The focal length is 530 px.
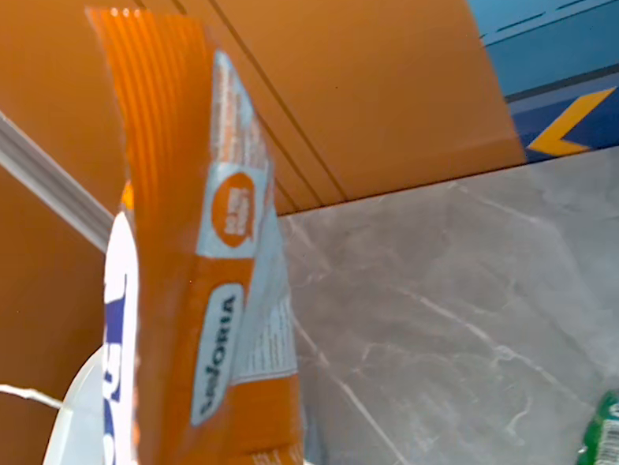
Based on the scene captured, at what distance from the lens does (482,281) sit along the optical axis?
2.008 ft

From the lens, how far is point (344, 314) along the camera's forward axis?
658 millimetres

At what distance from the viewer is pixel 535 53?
585 millimetres

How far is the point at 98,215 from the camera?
0.865m

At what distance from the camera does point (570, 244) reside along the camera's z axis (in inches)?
23.59

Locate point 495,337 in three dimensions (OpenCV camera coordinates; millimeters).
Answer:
(159, 91, 575)

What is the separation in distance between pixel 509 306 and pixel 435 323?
65 mm

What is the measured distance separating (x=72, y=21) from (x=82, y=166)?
0.263m

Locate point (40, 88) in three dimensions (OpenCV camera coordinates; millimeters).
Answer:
(-364, -189, 664)

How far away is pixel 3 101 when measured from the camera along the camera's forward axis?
68.9 cm

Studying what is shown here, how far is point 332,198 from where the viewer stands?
0.776 m

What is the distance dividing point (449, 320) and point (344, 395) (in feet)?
0.411

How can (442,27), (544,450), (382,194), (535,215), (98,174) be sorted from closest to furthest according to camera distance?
(544,450) < (442,27) < (535,215) < (382,194) < (98,174)

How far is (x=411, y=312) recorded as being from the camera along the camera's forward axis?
0.627 m

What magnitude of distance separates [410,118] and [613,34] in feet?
0.574

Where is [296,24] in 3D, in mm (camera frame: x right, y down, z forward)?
(-18, -201, 572)

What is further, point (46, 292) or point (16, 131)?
point (46, 292)

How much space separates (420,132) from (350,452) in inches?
13.25

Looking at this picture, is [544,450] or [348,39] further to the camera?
[348,39]

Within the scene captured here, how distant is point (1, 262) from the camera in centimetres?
71.4

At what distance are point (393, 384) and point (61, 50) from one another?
0.524 m

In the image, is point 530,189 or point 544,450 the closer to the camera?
point 544,450

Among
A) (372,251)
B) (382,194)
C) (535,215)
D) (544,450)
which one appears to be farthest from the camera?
(382,194)
